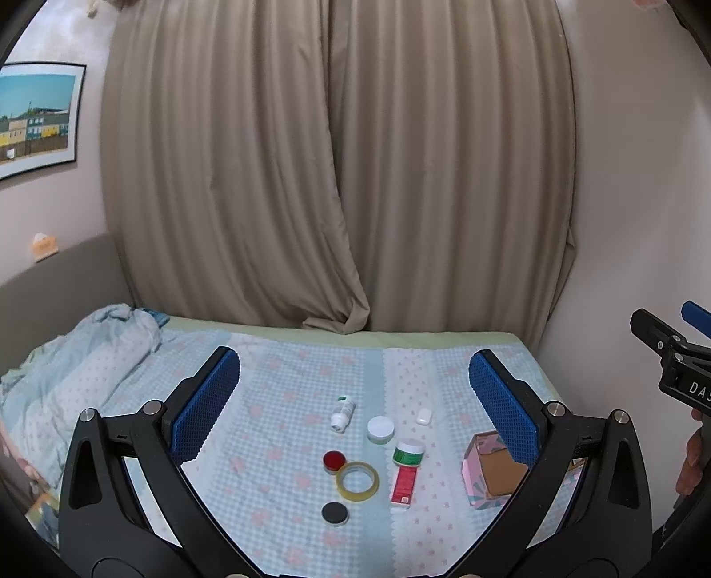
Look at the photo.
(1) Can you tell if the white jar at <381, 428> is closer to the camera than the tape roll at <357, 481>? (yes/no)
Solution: No.
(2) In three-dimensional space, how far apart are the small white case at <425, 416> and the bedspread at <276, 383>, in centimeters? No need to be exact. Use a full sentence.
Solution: A string stretched from the small white case at <425, 416> to the bedspread at <276, 383> would measure 47 centimeters.
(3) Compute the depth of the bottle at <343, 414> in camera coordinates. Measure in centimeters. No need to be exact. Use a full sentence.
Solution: From where the picture was taken, the bottle at <343, 414> is about 67 centimeters away.
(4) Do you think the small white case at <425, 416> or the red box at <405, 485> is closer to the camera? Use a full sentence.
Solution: When the small white case at <425, 416> and the red box at <405, 485> are compared by distance to the camera, the closer is the red box.
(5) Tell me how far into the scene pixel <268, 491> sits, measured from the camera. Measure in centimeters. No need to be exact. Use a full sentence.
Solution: The distance from the camera to pixel <268, 491> is 45 centimeters.
